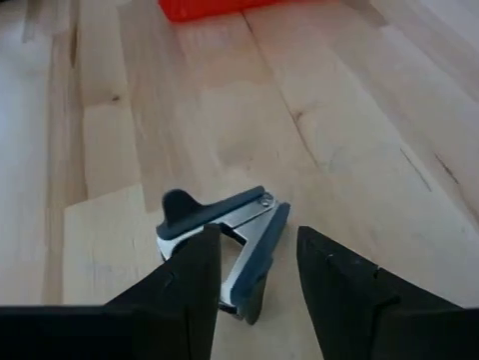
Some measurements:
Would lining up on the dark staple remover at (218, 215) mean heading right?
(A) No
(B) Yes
(A) No
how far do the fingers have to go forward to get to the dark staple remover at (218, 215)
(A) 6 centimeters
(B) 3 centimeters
(B) 3 centimeters
